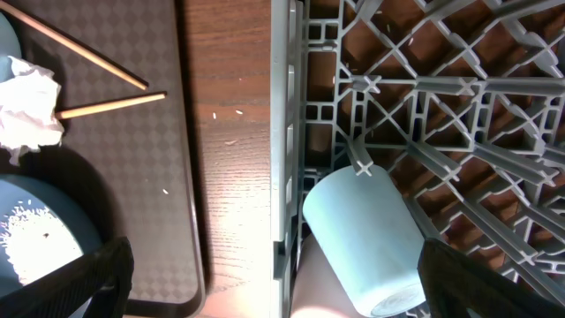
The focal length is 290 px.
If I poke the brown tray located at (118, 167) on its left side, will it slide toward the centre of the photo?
yes
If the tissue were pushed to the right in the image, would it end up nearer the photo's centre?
yes
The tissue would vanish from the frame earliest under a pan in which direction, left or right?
right
